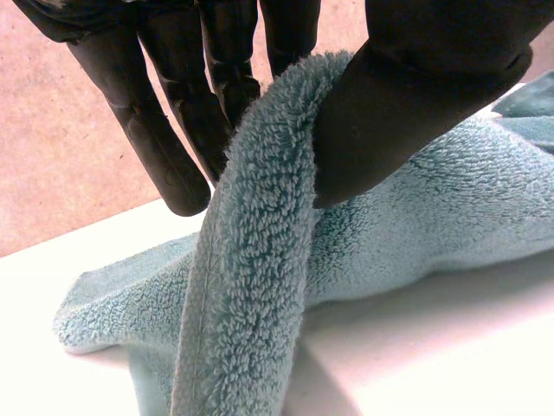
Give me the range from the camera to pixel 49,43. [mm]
Close to 550 millimeters.

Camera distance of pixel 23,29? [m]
Pixel 23,29 sits about 0.533 meters away.

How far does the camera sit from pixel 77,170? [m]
0.608 meters, roughly.

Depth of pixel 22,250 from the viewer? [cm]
59.9 centimeters or so.

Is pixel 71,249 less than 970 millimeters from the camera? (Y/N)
Y

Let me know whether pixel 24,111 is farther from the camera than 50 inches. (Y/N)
N

